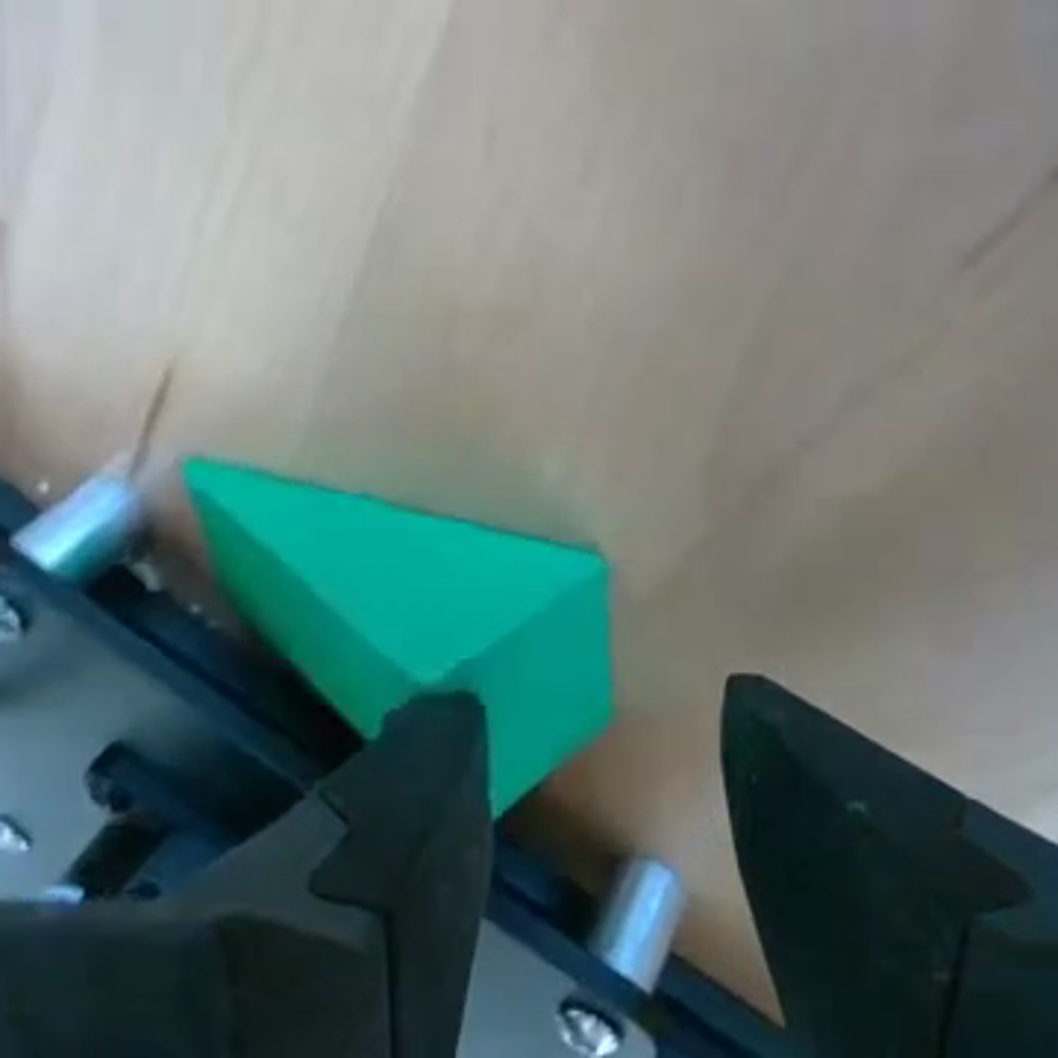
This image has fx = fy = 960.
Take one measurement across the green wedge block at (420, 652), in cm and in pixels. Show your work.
True size ≈ 5.5 cm
Edges: (240, 610), (612, 698)
Apparent size = sqrt((612 - 240)^2 + (698 - 610)^2) = 382 px
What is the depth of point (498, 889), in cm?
13.6
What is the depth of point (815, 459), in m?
0.089
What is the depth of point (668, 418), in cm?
9.3
